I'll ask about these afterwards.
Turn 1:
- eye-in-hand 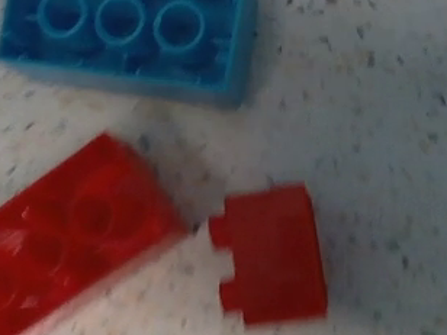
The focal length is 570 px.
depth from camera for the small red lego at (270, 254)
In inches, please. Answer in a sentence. The distance from the camera to the small red lego at (270, 254) comes out to 5.2 inches.
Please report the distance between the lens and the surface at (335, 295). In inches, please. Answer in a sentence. The camera sees the surface at (335, 295) at a depth of 6.1 inches.
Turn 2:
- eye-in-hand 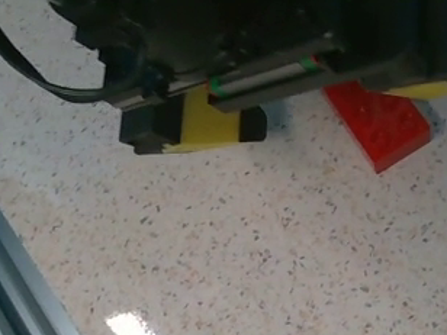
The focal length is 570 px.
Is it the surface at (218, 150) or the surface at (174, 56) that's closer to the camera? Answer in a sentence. Between the surface at (218, 150) and the surface at (174, 56), the lens is nearest to the surface at (174, 56).
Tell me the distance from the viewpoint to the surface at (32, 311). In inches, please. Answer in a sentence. Seen from the camera, the surface at (32, 311) lies at a depth of 13.0 inches.
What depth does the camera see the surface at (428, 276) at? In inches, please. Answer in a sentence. The camera sees the surface at (428, 276) at a depth of 10.3 inches.
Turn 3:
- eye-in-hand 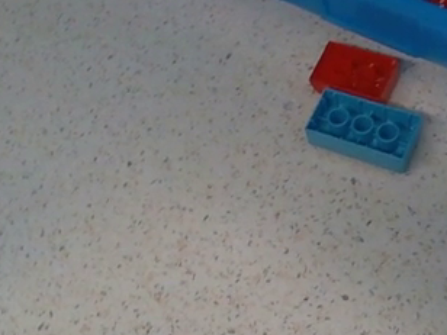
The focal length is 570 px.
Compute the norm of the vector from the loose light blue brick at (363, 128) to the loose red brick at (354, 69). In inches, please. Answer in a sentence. A straight line from the loose light blue brick at (363, 128) to the loose red brick at (354, 69) would be 1.5 inches long.
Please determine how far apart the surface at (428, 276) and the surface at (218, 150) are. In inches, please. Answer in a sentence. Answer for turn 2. As the crow flies, the surface at (428, 276) to the surface at (218, 150) is 5.2 inches.
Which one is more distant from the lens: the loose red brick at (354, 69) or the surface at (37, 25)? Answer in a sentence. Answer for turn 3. Comparing the loose red brick at (354, 69) with the surface at (37, 25), the object at greater depth is the surface at (37, 25).
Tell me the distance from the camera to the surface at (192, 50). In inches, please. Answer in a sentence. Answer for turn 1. The distance between the lens and the surface at (192, 50) is 5.9 inches.
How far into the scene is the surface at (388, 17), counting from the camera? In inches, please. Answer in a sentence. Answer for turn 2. The z-distance from the camera to the surface at (388, 17) is 6.8 inches.
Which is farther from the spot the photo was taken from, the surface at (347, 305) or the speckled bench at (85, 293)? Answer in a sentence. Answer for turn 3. Out of the surface at (347, 305) and the speckled bench at (85, 293), the one further from the camera is the speckled bench at (85, 293).
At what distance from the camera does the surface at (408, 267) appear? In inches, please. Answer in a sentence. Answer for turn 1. Along the camera's viewing axis, the surface at (408, 267) is 6.0 inches out.
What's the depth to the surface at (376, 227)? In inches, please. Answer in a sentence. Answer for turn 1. The range from the camera to the surface at (376, 227) is 6.1 inches.
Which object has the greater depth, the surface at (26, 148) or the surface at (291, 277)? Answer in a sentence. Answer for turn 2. Looking at the surface at (26, 148) and the surface at (291, 277), the one further back is the surface at (26, 148).
